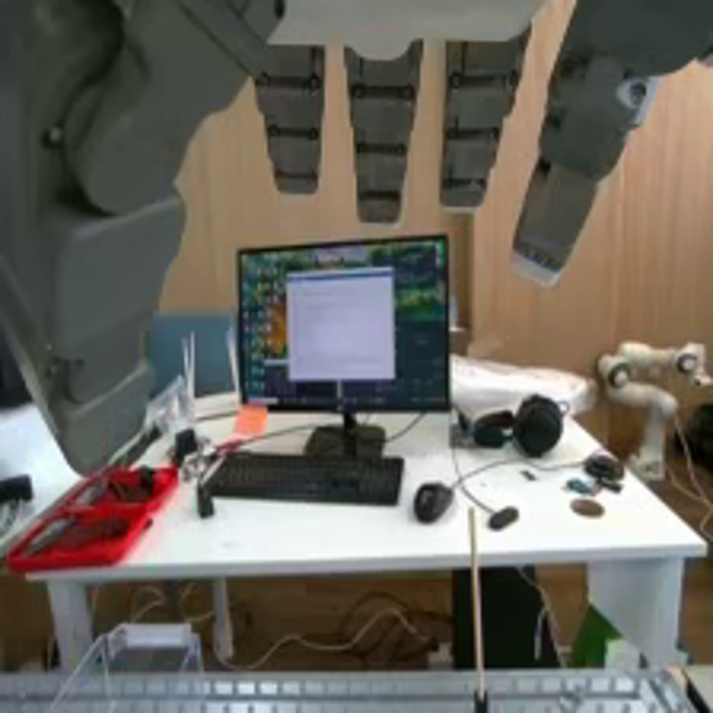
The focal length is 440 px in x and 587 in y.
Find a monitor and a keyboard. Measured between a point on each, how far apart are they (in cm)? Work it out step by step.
Monitor: at (342, 329), depth ≈ 108.8 cm
Keyboard: at (249, 475), depth ≈ 99.0 cm
Difference in the image plane ≈ 32.7 cm
Depth difference = 108.8 − 99.0 = 9.8 cm
Distance = √(difference in the image plane² + depth difference²) = √(32.7² + 9.8²) = 34.1 cm
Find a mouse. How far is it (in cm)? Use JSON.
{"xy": [431, 501], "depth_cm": 83.3}
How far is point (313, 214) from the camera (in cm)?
264.3
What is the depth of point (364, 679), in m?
0.460
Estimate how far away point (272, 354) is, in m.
1.123
